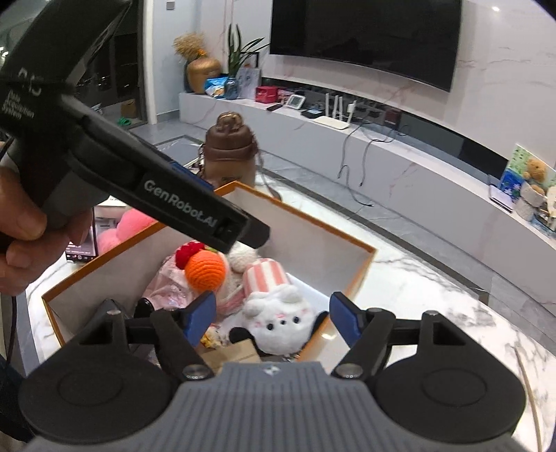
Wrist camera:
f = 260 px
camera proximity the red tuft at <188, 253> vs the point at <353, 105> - the red tuft at <188, 253>
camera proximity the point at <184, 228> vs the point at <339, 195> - the point at <184, 228>
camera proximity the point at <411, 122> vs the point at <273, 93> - the point at <411, 122>
